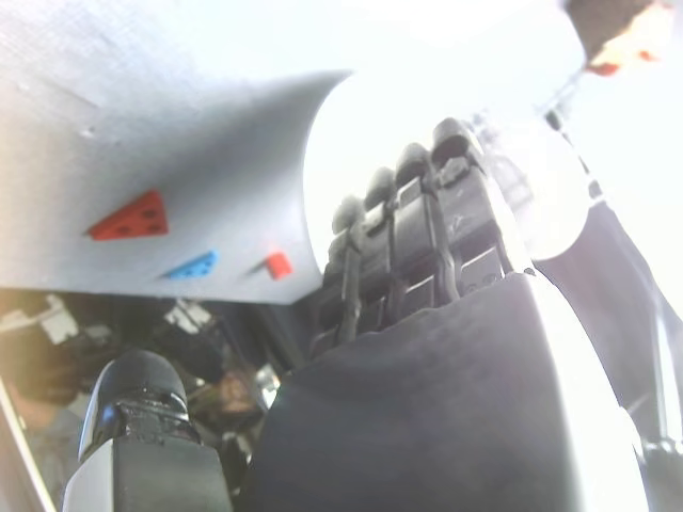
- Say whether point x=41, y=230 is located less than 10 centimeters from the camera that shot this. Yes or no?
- no
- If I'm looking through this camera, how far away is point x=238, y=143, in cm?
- 24.1 centimeters
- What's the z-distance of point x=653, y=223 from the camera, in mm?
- 498 millimeters
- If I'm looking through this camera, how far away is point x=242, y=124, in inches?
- 8.9 inches
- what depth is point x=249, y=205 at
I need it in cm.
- 32.9 centimeters
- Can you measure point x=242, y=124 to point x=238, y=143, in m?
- 0.019 meters
